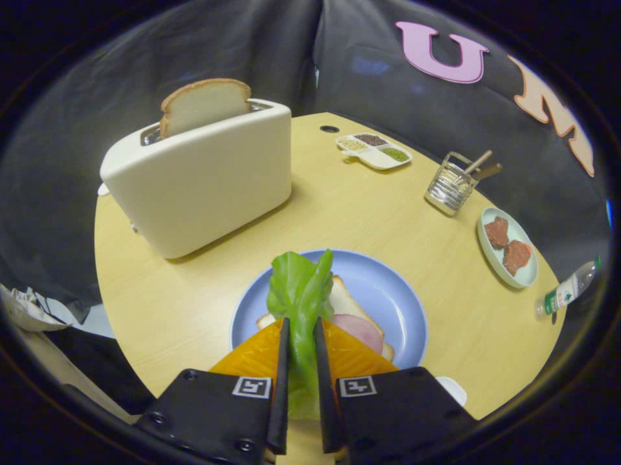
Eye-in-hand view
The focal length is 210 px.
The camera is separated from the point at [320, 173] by 15.3 in.
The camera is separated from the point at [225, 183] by 8.0 in.
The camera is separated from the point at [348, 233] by 11.9 in.
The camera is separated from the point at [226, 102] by 5.7 in.
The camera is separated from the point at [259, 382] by 2.4 in.
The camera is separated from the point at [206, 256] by 10.0 in.
